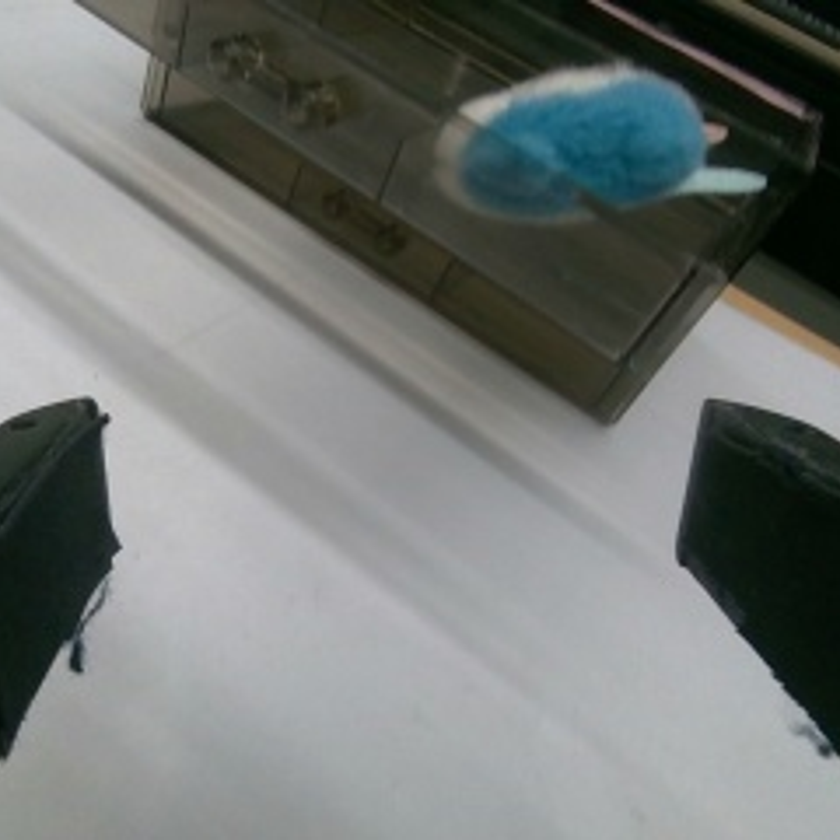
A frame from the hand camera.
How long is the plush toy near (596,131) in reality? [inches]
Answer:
I make the plush toy near (596,131) about 2.4 in.
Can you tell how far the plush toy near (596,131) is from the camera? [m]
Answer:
Depth: 0.170 m.
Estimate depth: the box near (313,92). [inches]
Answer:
It's about 7.2 in away.
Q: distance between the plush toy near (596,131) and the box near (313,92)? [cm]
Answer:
Looks like 6.7 cm.
